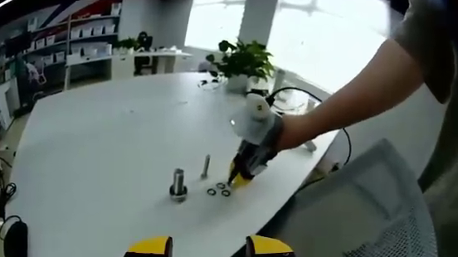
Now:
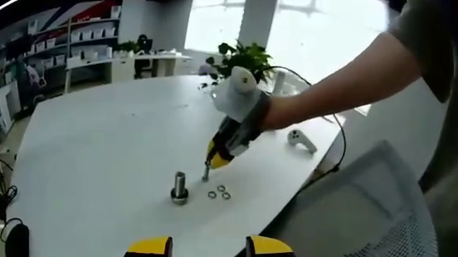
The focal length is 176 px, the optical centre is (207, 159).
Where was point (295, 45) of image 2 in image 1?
[296, 43]
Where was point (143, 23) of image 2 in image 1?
[144, 20]
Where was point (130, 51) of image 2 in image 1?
[130, 48]
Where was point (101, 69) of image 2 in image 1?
[101, 66]
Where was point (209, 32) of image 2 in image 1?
[209, 30]
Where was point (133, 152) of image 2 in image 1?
[133, 149]
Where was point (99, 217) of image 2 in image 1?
[99, 215]
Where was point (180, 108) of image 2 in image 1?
[179, 105]
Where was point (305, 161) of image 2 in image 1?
[305, 159]
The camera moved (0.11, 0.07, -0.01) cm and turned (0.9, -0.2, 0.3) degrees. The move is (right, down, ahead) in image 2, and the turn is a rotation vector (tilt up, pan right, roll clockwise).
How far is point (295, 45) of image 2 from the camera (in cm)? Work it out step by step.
Match in image 1: (296, 43)
Lens distortion: too large to triangulate
Depth ~ 202.2 cm
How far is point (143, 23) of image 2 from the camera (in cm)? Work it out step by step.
Match in image 1: (144, 20)
Lens distortion: too large to triangulate
Depth ~ 421.0 cm
